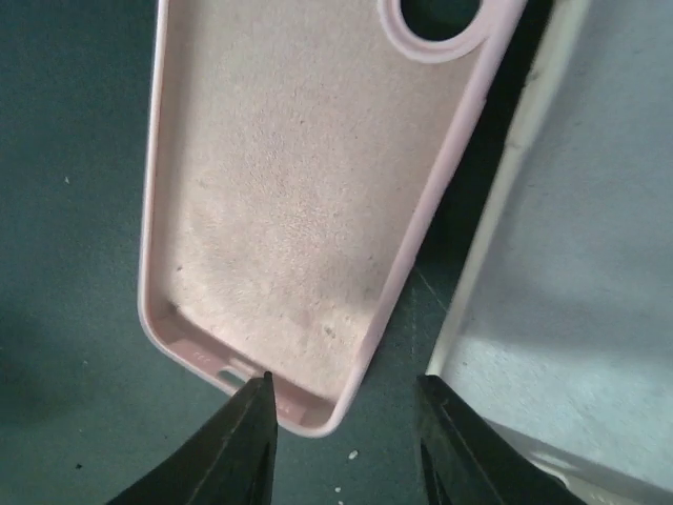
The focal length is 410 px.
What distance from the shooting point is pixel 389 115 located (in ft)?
0.302

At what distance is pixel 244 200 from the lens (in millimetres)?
114

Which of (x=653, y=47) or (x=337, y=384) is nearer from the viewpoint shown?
(x=653, y=47)

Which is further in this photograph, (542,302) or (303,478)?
(303,478)

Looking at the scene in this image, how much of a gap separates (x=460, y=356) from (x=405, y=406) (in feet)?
0.098

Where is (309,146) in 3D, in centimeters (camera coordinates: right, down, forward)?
(-0.6, -2.6, 10.2)

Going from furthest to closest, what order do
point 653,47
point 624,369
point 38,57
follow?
1. point 38,57
2. point 624,369
3. point 653,47

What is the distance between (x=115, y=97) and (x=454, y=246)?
107 millimetres

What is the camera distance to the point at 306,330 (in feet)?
0.404

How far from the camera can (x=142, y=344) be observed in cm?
16.1

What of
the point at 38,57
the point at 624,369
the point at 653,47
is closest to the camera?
the point at 653,47

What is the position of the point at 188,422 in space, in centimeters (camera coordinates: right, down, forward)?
(-5.9, 7.0, 16.9)

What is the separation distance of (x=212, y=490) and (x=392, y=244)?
6.6cm

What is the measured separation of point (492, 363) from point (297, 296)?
56 millimetres

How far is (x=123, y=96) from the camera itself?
0.120m

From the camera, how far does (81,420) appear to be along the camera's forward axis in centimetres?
20.1

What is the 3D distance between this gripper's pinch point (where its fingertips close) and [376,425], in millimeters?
45

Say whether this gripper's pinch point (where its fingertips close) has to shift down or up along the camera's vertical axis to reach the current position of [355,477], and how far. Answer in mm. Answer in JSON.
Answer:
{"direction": "down", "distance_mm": 46}

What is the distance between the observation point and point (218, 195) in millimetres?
116

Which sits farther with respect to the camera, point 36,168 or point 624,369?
point 36,168

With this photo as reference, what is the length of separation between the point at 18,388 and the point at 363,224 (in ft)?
0.715

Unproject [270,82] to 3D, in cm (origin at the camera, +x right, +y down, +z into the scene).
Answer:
(-1.5, -4.1, 9.9)

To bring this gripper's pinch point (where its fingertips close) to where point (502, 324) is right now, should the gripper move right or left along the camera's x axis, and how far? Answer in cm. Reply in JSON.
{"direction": "right", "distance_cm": 3.9}

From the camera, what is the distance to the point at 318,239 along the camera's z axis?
0.110 m

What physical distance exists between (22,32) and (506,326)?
0.163 m

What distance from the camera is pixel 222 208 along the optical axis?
118 mm

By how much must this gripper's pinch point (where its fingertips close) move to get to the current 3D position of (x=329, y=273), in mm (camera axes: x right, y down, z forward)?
(-4, -28, 17)
